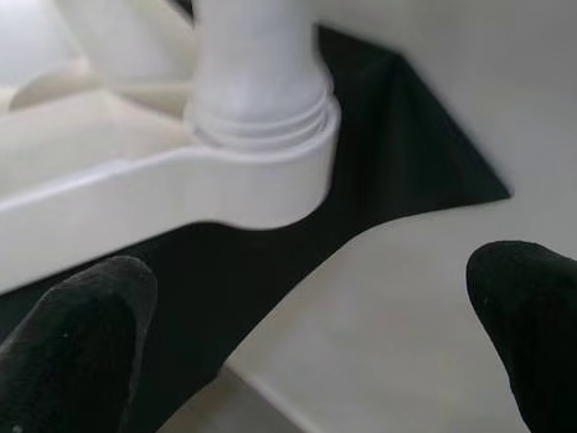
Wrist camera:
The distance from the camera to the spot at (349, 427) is 32.5 inches.
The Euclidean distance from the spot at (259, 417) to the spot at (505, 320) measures 36.4 inches.
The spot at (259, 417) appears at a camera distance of 36.9 inches.
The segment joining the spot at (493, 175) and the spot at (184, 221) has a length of 8.8 inches.
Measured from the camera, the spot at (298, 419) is 34.8 inches away.
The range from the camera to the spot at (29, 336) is 2.6 inches.
